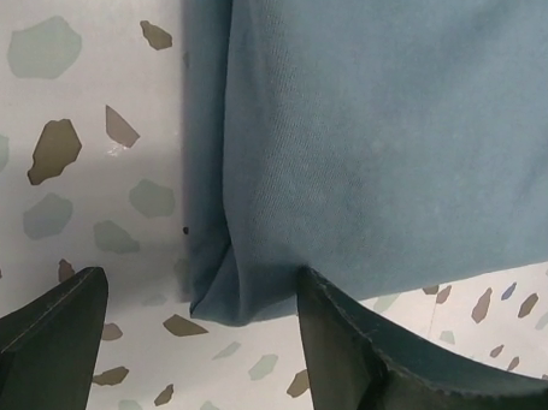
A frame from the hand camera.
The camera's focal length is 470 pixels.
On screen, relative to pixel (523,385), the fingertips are higher.
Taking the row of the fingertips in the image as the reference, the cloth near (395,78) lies above it.
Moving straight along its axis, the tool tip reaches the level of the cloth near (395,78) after 5.0cm.
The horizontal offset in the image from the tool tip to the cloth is 6.4cm to the right.
